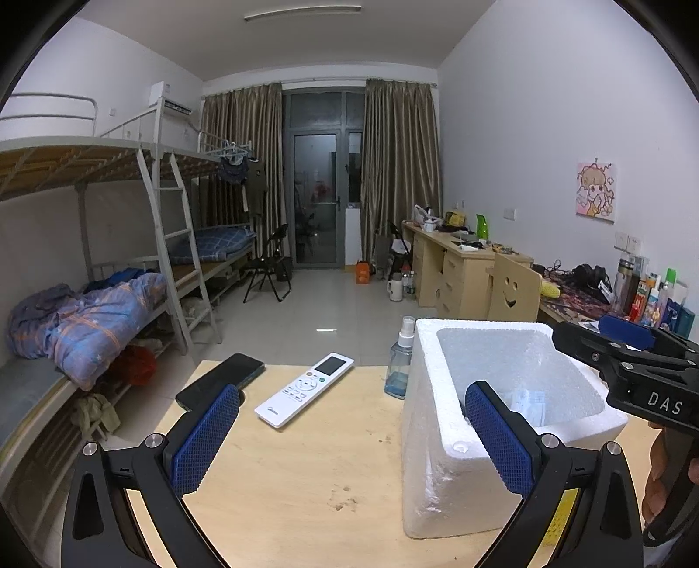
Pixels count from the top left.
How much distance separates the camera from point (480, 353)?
That's 270 millimeters.
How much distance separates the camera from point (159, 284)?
That's 1296 millimeters.
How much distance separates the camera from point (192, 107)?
That's 2481 millimeters.
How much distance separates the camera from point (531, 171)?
That's 1375 millimeters.
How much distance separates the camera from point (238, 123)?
That's 2807 millimeters.
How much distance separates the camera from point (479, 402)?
That's 94 millimeters.
